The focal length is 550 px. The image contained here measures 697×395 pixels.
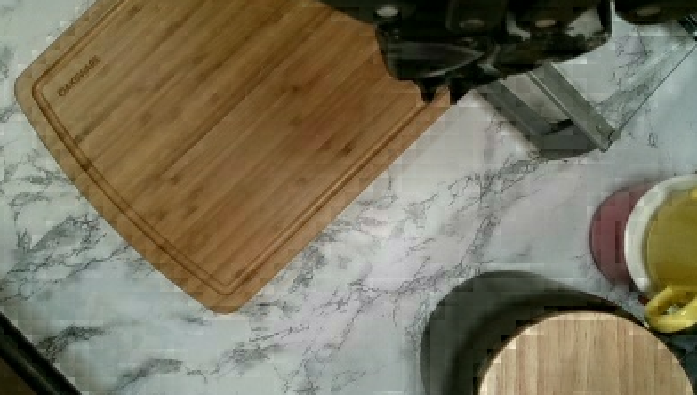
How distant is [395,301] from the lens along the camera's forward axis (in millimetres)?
511

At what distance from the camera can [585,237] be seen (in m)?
0.509

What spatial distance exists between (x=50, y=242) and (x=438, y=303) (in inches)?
14.19

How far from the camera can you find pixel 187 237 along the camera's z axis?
49.9 centimetres

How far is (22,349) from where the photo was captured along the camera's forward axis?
1.548 feet

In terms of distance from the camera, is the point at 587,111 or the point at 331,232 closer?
the point at 587,111

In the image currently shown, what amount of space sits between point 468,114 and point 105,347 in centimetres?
39.8

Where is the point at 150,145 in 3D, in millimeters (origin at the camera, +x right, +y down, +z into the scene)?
(-180, -48, 499)

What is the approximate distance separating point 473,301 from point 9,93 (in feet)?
1.489

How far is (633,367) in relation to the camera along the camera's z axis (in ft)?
1.176

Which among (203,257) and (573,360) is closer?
(573,360)

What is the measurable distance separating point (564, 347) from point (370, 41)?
301 millimetres

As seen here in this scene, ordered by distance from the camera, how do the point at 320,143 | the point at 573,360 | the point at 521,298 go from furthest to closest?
the point at 320,143
the point at 521,298
the point at 573,360

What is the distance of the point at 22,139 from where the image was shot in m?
0.504

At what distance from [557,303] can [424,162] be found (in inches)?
7.34

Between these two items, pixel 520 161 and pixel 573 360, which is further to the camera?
pixel 520 161

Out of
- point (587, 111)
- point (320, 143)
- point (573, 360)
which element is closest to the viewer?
point (573, 360)

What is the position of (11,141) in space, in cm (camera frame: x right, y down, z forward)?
(-31.0, -5.2, 50.4)

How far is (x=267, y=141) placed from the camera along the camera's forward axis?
1.634 ft

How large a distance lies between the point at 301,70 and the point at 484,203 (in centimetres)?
20.9

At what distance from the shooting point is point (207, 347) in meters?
0.509

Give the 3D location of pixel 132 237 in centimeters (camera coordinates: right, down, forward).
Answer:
(-19.7, 3.6, 50.1)

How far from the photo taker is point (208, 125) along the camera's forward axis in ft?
1.634
